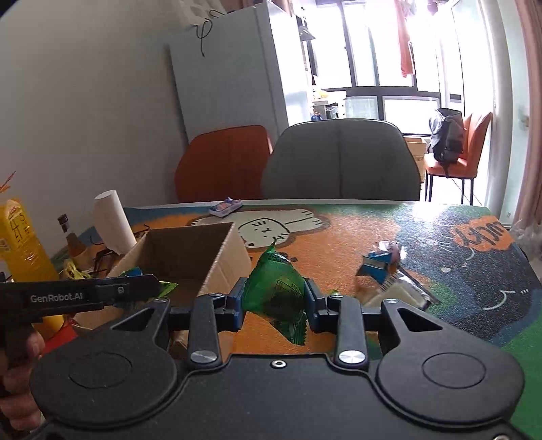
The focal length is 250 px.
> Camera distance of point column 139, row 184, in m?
0.957
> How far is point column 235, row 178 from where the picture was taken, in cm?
101.9
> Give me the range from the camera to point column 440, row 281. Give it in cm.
30.3
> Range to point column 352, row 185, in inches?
29.1
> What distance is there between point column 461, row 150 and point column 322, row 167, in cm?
146.6
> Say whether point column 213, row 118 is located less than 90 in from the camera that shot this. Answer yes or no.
yes
